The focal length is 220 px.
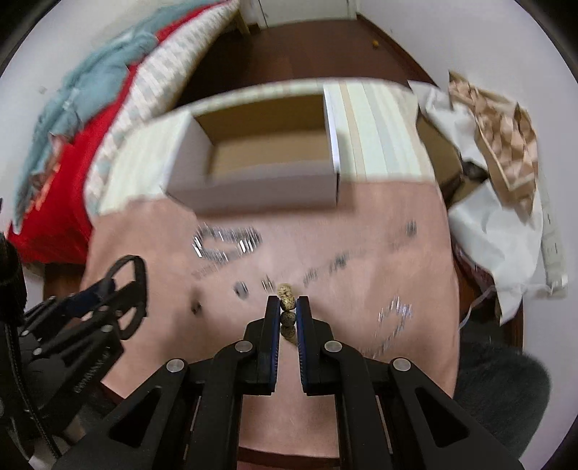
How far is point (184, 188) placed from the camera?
225mm

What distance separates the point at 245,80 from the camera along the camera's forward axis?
3.457 feet

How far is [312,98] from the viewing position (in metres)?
0.230

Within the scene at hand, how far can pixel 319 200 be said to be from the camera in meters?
0.250

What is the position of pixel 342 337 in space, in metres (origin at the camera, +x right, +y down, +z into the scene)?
(0.056, 0.093, 0.208)

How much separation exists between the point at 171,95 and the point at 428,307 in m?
0.739

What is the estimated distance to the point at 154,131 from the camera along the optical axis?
0.369 m

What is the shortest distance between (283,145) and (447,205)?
0.661 metres

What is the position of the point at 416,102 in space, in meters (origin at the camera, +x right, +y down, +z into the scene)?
(0.256, -0.282, 0.318)

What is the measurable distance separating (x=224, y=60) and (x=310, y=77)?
32.11 inches

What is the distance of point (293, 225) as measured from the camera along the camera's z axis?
0.251m

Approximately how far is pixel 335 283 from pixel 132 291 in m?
0.190

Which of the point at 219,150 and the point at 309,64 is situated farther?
the point at 309,64

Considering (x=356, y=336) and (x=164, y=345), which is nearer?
(x=356, y=336)

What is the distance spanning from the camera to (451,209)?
0.549 m

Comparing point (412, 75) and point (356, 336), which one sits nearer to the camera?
point (356, 336)

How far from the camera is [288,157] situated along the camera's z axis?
0.277 metres
